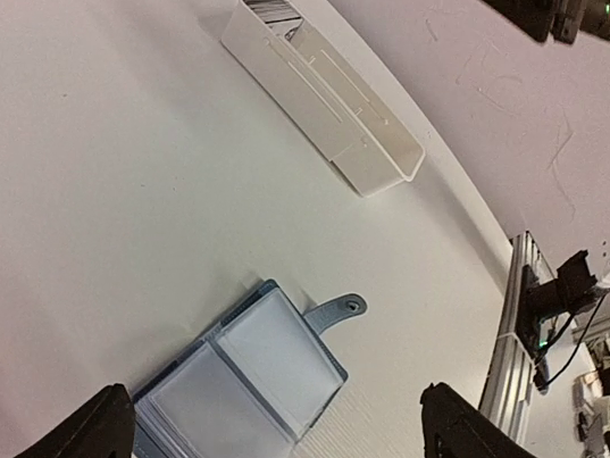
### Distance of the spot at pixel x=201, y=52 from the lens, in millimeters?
Close to 373 mm.

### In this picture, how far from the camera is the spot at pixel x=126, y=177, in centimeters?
About 25.9 cm.

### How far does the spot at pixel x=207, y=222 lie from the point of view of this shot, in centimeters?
29.0 cm or so.

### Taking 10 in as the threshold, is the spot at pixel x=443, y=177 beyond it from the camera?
Yep

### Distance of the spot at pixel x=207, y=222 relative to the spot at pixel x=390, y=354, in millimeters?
Just about 212 mm.

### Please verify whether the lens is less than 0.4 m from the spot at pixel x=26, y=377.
Yep

